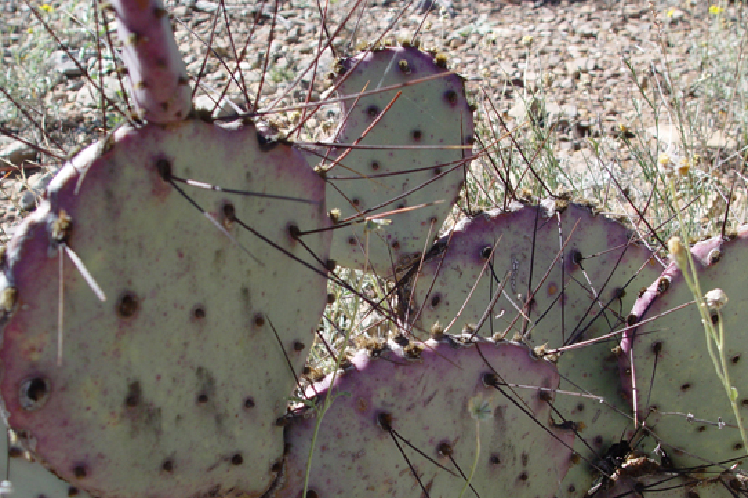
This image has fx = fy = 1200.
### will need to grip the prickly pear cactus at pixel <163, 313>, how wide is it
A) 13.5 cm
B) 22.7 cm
A

